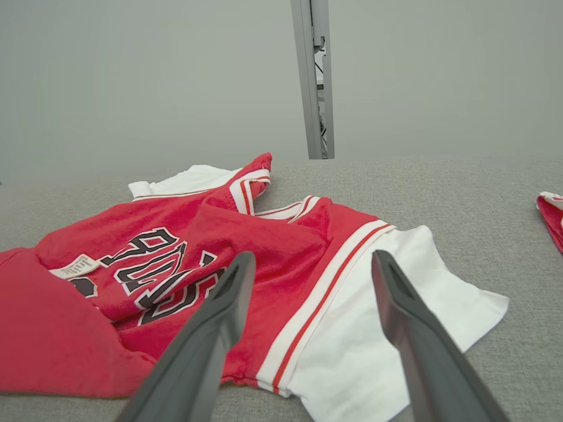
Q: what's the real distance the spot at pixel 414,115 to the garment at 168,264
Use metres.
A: 0.618
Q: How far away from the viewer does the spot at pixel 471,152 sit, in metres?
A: 0.651
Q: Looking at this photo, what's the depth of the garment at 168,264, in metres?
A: 0.239
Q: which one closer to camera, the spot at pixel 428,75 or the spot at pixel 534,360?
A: spot at pixel 534,360
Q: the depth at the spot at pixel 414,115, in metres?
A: 0.641
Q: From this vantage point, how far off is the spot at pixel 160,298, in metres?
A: 0.192
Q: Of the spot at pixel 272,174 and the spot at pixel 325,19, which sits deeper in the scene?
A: spot at pixel 325,19
